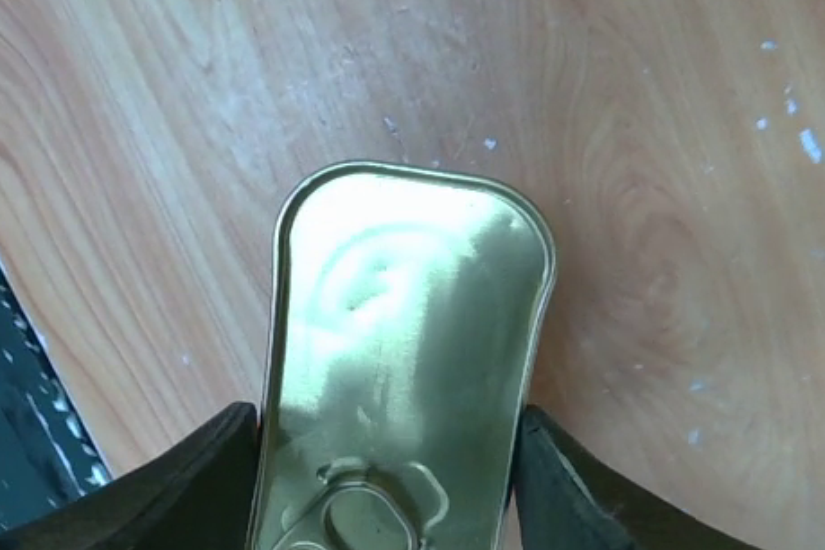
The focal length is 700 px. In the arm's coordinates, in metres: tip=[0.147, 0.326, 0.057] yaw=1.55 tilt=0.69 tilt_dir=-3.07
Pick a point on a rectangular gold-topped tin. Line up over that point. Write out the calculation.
Rectangular gold-topped tin: at (416, 274)
Going straight down, the gripper lands at: (386, 423)
Gap right in the image ≈ 0.007 m
Gap up in the image ≈ 0.033 m
Image right, in the arm's axes = (cos(yaw), sin(yaw)) = (cos(1.55), sin(1.55)) = (0.021, 1.000)
Image up, in the arm's axes = (-sin(yaw), cos(yaw)) = (-1.000, 0.021)
Move = gap right · image right + gap up · image up = 0.007 · (0.021, 1.000) + 0.033 · (-1.000, 0.021) = (-0.033, 0.008) m
Target = tip + move = (0.147, 0.326) + (-0.033, 0.008) = (0.114, 0.334) m
Distance to move = √((-0.033)² + 0.008²) = 0.034 m
Lined up already (within 0.02 m)? 0.034 ≥ 0.02, so no
